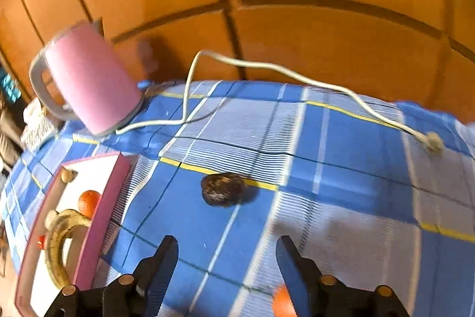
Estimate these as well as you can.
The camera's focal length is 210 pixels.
Numbering the items starting from the image's right edge, which gets number 1, the dark fruit at column 224, row 189 or the pink kettle? -> The dark fruit
To have a horizontal scan of the image reach the pink kettle only after the dark fruit at column 224, row 189, should it begin at the left or right edge? -> Right
Moving your eyes upward from the bottom of the picture, which do you hit first: the dark fruit at column 224, row 189 or the pink kettle? -> The dark fruit
